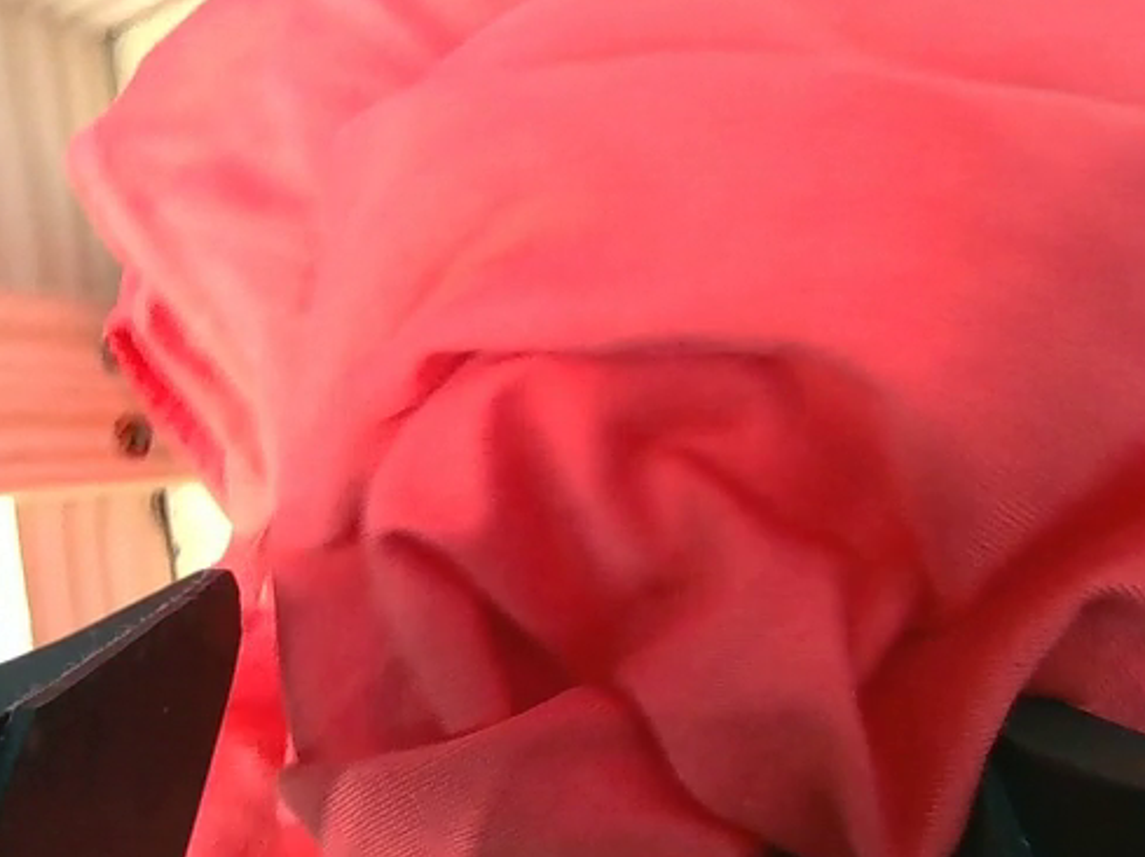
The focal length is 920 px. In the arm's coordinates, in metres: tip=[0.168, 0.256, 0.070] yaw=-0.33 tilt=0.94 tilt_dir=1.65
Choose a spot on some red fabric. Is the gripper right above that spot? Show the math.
Red fabric: at (701, 350)
Spot straight below the gripper: (496, 601)
Error right in the picture ≈ 0.043 m
Error up in the picture ≈ 0.035 m
Picture right, in the arm's axes = (cos(yaw), sin(yaw)) = (cos(-0.33), sin(-0.33)) = (0.946, -0.324)
Picture up, in the arm's axes = (-sin(yaw), cos(yaw)) = (0.324, 0.946)
Move = error right × picture right + error up × picture up = 0.043 × (0.946, -0.324) + 0.035 × (0.324, 0.946) = (0.052, 0.019) m
New position = tip + move = (0.168, 0.256) + (0.052, 0.019) = (0.220, 0.275) m
Length of the move = √(0.052² + 0.019²) = 0.055 m
Lined up (within 0.02 m)? 0.055 ≥ 0.02, so no
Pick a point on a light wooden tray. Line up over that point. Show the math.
Light wooden tray: at (29, 22)
Spot straight below the gripper: (496, 601)
Error right in the picture ≈ -0.148 m
Error up in the picture ≈ 0.132 m
Picture right, in the arm's axes = (cos(yaw), sin(yaw)) = (cos(-0.33), sin(-0.33)) = (0.946, -0.324)
Picture up, in the arm's axes = (-sin(yaw), cos(yaw)) = (0.324, 0.946)
Move = error right × picture right + error up × picture up = -0.148 × (0.946, -0.324) + 0.132 × (0.324, 0.946) = (-0.097, 0.173) m
New position = tip + move = (0.168, 0.256) + (-0.097, 0.173) = (0.071, 0.429) m
Length of the move = √((-0.097)² + 0.173²) = 0.198 m
Already lined up (within 0.02 m)? 0.198 ≥ 0.02, so no
